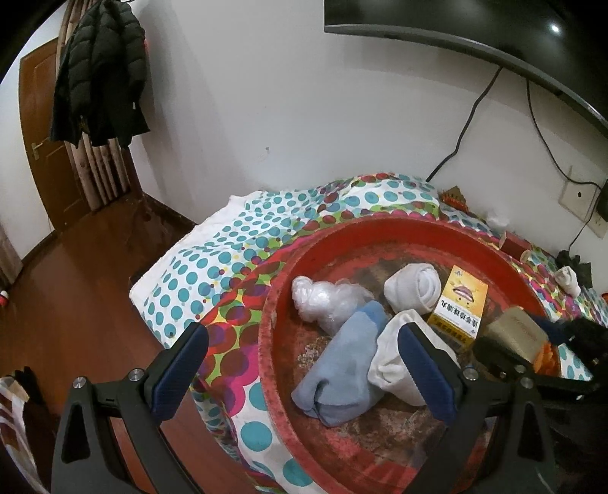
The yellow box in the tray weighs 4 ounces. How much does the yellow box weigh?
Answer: The yellow box weighs 4 ounces.
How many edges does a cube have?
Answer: Twelve edges
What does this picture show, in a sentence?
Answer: It shows a round red tray holding cloth items, a clear plastic bundle and a small yellow box, with my dark gripper parts in the foreground.
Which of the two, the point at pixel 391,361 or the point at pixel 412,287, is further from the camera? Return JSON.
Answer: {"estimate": "point at pixel 412,287"}
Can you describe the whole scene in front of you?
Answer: A round red tray sits on a colourful dotted cloth, holding blue and white cloth items, a clear plastic bundle and a yellow box. Above it, a dark screen hangs on a white wall with cables running down. To the left there is a reddish-brown floor, a wooden door and a black jacket hanging up.
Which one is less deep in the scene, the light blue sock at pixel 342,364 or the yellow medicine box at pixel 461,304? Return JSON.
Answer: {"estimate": "light blue sock"}
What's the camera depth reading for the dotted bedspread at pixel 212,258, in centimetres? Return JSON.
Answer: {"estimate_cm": 40.8}
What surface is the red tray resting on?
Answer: It is resting on a surface covered with a colourful dotted cloth.
